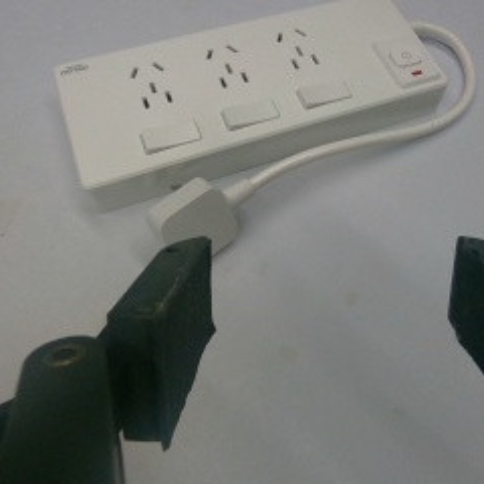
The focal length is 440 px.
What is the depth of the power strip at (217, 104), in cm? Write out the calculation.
True size: about 20.7 cm
Endpoints: (72, 140), (427, 54)
Apparent size = sqrt((427 - 72)^2 + (140 - 54)^2) = 365 px
Distance from the camera = focal length * true size / apparent size = 440 * 20.7 / 365 = 25.0 cm
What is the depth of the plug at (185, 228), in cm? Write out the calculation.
True size: about 3.7 cm
Endpoints: (163, 245), (227, 199)
Apparent size = sqrt((227 - 163)^2 + (245 - 199)^2) = 79 px
Distance from the camera = focal length * true size / apparent size = 440 * 3.7 / 79 = 20.6 cm
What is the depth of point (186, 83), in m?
0.246
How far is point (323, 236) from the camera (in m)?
0.238
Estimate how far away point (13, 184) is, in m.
0.240
